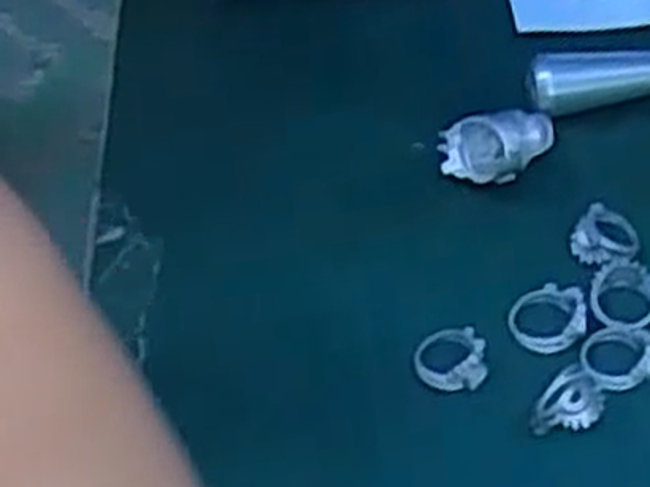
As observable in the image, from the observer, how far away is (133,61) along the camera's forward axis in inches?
19.12

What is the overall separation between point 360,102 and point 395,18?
0.147 ft

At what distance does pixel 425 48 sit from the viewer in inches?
18.34

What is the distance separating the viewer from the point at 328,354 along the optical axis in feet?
1.263

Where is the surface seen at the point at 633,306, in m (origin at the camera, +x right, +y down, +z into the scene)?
(0.096, 0.020, 0.385)

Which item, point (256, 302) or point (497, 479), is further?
point (256, 302)

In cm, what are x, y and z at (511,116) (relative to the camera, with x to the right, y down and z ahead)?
(6.3, -4.3, 41.8)

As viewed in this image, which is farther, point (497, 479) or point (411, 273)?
point (411, 273)

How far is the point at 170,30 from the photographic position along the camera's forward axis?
49.8cm

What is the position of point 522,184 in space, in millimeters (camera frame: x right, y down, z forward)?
(68, -20, 423)

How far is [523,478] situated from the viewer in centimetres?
35.5

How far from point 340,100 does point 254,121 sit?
33 mm

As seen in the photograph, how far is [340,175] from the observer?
0.438 meters

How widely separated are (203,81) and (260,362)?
0.135 metres

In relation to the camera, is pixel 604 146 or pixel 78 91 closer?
pixel 604 146

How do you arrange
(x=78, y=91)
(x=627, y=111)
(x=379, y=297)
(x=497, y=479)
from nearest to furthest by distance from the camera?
(x=497, y=479)
(x=379, y=297)
(x=627, y=111)
(x=78, y=91)

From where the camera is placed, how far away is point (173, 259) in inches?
16.49

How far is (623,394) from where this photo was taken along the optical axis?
36.5 cm

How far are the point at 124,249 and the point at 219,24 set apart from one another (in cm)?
12.3

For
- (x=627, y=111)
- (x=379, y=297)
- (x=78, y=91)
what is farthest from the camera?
(x=78, y=91)

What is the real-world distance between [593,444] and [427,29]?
18.6 centimetres

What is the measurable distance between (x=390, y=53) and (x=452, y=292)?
119 millimetres

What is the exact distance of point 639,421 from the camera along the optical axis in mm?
360
